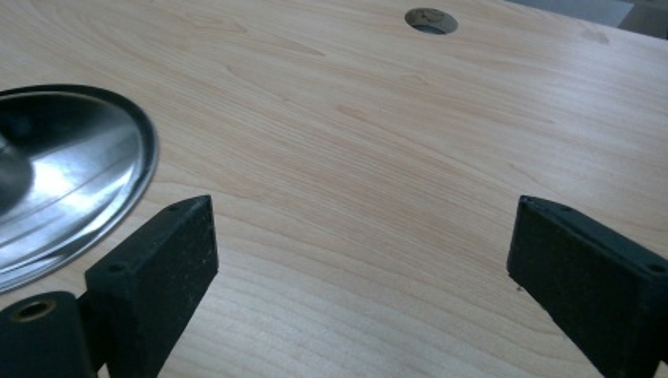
From the camera's viewpoint, the closer of the point at (159,196) and the point at (421,122) is the point at (159,196).
The distance from the camera to the point at (580,44) comes out to 31.2 cm.
Measured point to point, the point at (382,263) and the point at (421,122) are 11.0 cm apart.
